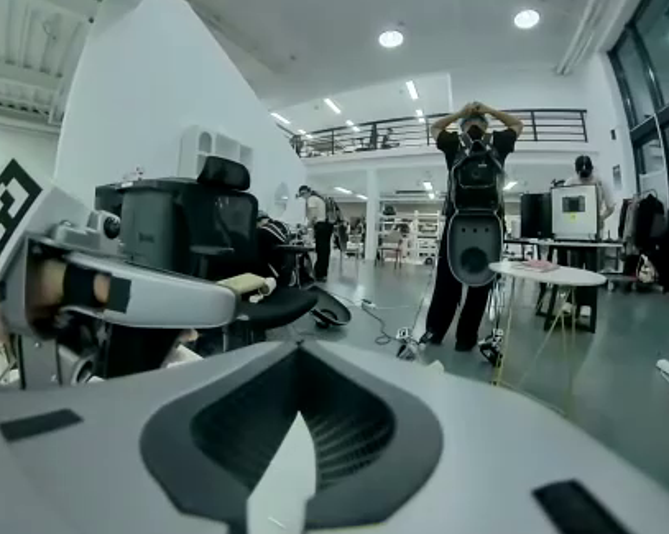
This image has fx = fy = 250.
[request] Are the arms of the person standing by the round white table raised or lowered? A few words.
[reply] Raised to the head
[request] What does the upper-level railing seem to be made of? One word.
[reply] Metal
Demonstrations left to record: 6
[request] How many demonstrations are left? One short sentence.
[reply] There are 6 demonstrations left to record.
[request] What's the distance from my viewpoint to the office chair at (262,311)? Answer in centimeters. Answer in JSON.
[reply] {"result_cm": 102}
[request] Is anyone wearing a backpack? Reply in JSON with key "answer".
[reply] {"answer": "yes"}
